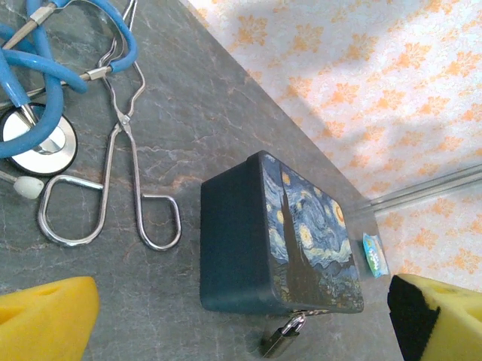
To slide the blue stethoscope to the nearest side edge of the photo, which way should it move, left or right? left
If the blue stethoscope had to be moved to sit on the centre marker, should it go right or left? right
